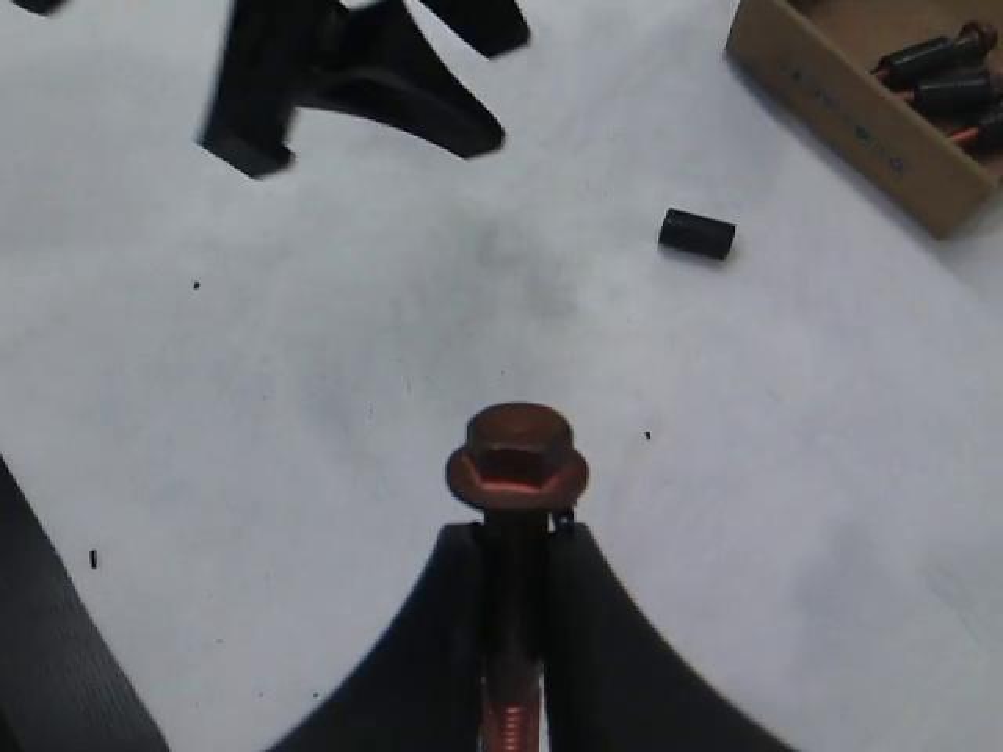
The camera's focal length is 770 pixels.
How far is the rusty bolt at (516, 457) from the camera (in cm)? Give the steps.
Physical size ~ 1.8 cm
Opposite edges: (450, 457), (582, 457)
Size in the image = 582 - 450 = 132 px
Distance from the camera = focal length * physical size / size in the image = 770 * 1.8 / 132 = 10.5 cm
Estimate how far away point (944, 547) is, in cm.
35.4
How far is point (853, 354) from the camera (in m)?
0.381
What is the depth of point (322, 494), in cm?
36.4
